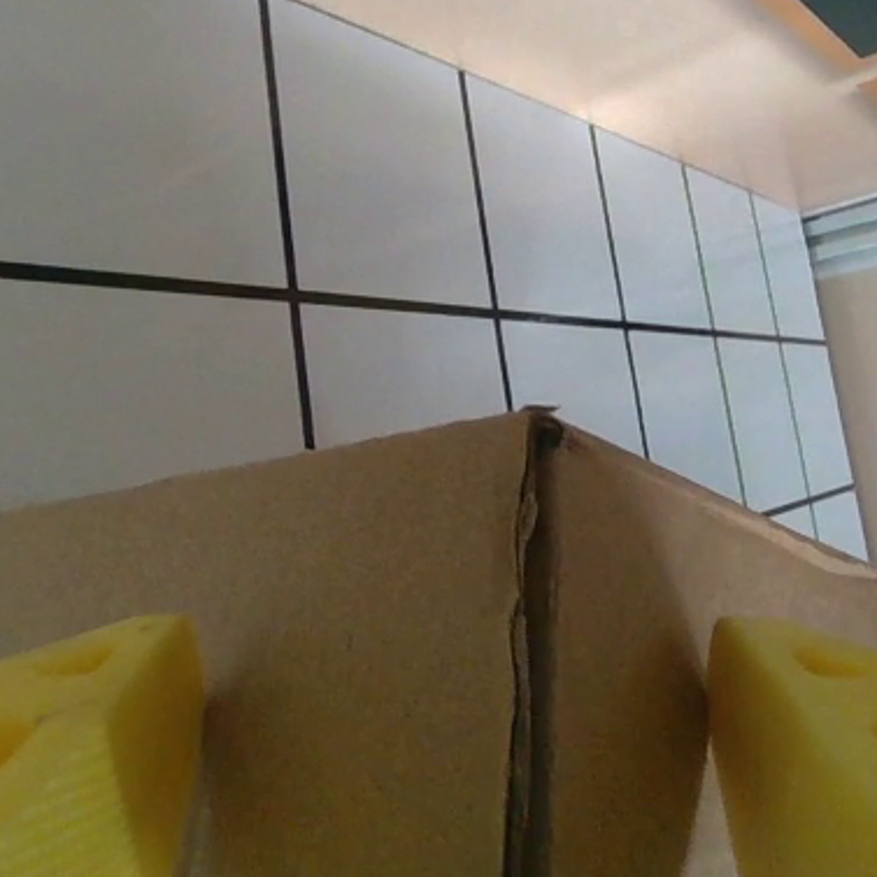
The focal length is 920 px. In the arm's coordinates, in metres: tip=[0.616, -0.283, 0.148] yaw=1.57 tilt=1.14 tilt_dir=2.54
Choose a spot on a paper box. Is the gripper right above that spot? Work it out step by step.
Paper box: at (347, 601)
Where the gripper would land: (446, 659)
Gap right in the picture ≈ -0.007 m
Gap up in the picture ≈ 0.006 m
Picture right, in the arm's axes = (cos(yaw), sin(yaw)) = (cos(1.57), sin(1.57)) = (0.001, 1.000)
Picture up, in the arm's axes = (-sin(yaw), cos(yaw)) = (-1.000, 0.001)
Move = gap right × picture right + gap up × picture up = -0.007 × (0.001, 1.000) + 0.006 × (-1.000, 0.001) = (-0.006, -0.007) m
Goal = tip + move = (0.616, -0.283) + (-0.006, -0.007) = (0.610, -0.290) m
Distance to move = √((-0.006)² + (-0.007)²) = 0.009 m
Lined up (within 0.02 m)? 0.009 < 0.02, so yes
